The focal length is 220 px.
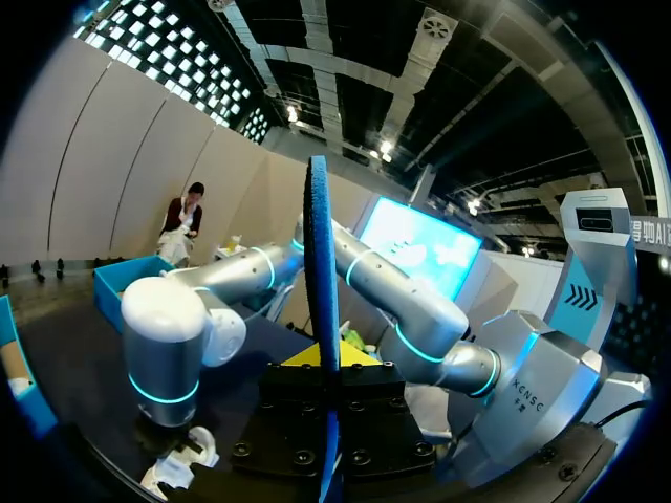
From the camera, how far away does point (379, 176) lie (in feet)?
23.778

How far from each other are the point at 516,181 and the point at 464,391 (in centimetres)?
674.9

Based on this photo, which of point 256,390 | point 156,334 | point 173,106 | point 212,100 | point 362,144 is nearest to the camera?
point 156,334

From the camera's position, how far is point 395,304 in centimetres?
41.0

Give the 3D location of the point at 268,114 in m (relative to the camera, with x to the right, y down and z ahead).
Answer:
(-2.401, -5.253, 6.742)

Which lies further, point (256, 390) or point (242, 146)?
point (242, 146)

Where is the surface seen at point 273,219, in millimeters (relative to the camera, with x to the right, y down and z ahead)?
(-722, -442, 2548)

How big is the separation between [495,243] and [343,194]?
7996 mm

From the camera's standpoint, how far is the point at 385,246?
200.6cm

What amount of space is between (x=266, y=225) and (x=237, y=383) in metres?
2.177

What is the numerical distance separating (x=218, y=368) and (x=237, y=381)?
80 millimetres

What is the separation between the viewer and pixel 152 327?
132 millimetres

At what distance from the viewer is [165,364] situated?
0.475ft

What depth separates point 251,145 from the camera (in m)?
2.381

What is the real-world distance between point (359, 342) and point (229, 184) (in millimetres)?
2295

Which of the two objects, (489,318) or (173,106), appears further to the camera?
(489,318)

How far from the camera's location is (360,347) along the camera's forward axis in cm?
175.9

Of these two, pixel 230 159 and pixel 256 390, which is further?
pixel 230 159

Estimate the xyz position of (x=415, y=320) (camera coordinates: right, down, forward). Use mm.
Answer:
(148, 115, 371)

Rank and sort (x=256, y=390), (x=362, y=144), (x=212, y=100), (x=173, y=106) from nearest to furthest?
(x=256, y=390) < (x=173, y=106) < (x=212, y=100) < (x=362, y=144)

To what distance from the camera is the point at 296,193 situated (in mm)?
2496

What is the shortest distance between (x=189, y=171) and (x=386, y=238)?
2244mm

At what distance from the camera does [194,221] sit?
6.858 ft
